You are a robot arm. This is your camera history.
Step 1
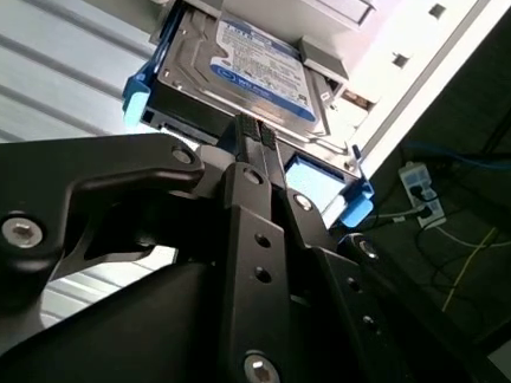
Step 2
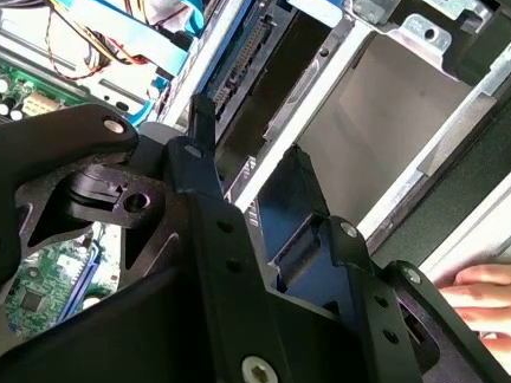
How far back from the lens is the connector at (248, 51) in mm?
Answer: 154 millimetres
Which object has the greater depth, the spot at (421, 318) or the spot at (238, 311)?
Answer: the spot at (421, 318)
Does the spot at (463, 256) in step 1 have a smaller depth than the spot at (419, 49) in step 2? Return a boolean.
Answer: false
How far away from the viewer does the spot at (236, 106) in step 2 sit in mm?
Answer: 161 millimetres
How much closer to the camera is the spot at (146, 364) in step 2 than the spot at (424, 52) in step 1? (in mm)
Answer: 277 millimetres
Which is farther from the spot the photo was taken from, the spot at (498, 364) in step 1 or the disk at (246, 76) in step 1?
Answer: the spot at (498, 364) in step 1
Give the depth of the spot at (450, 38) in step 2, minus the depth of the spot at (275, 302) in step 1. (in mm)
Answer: 68 millimetres
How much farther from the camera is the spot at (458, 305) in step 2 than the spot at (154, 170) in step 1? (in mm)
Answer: 294 millimetres
